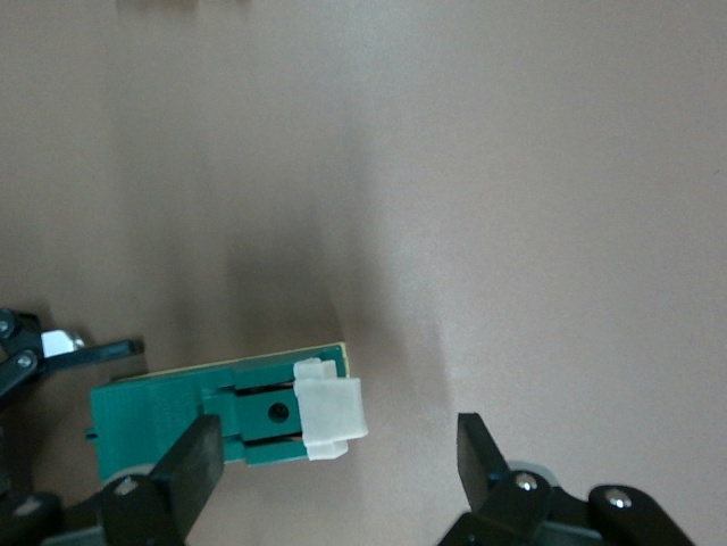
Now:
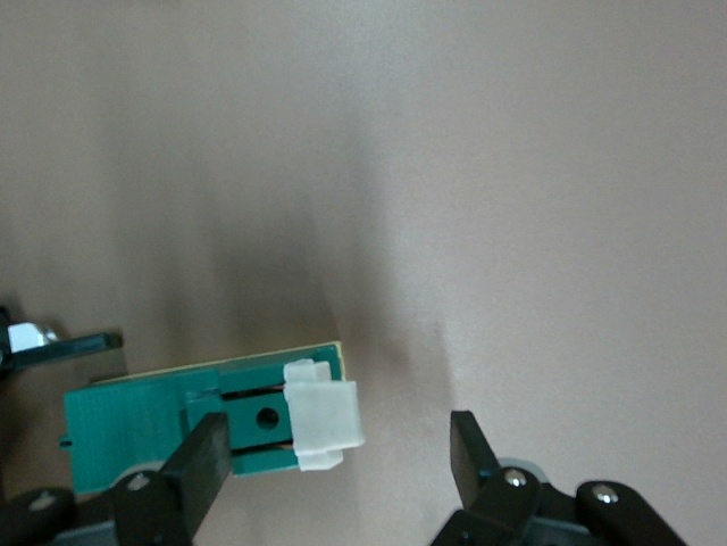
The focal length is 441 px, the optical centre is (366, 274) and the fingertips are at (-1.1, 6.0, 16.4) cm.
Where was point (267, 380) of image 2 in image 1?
[278, 377]
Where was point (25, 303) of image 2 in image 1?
[53, 309]
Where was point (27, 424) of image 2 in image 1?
[56, 420]
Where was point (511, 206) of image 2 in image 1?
[506, 215]
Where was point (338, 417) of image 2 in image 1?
[343, 411]
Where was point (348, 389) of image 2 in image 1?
[352, 385]
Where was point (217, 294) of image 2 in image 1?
[228, 297]
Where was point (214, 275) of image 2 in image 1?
[225, 280]
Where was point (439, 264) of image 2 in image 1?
[437, 270]
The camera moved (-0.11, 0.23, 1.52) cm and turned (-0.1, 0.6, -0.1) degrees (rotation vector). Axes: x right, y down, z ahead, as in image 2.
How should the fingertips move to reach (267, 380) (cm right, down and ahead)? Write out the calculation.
In image 1: (278, 377)
Lens distortion: small
Corrected for the turn = (278, 377) rotated by (0.1, -0.6, 0.1) degrees = (273, 376)
Shift in x = 273 - 267 = 6 px, too small to triangulate
Depth by eye ≈ 17.2 cm
Right of the camera = (x - centre x) × depth / focal length = (267 - 366) × 17.2 / 441 = -3.9 cm
Down from the camera = (y - centre y) × depth / focal length = (380 - 274) × 17.2 / 441 = 4.1 cm
Offset = (right, down, depth) - fingertips = (-3.9, 4.1, 17.2) - (-1.1, 6.0, 16.4) = (-2.8, -1.9, 0.8) cm
Between the fingers? maybe
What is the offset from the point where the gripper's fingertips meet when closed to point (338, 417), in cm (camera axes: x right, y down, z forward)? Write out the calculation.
In image 1: (343, 411)
Lens distortion: small
Corrected for the turn = (343, 411) rotated by (0.1, -0.6, 0.1) degrees = (338, 410)
Shift in y = 410 - 417 = -7 px, too small to triangulate
Depth by eye ≈ 15.8 cm
Right of the camera = (x - centre x) × depth / focal length = (338 - 366) × 15.8 / 441 = -1.0 cm
Down from the camera = (y - centre y) × depth / focal length = (417 - 274) × 15.8 / 441 = 5.1 cm
Offset = (right, down, depth) - fingertips = (-1.0, 5.1, 15.8) - (-1.1, 6.0, 16.4) = (0.1, -0.9, -0.6) cm
Between the fingers? yes
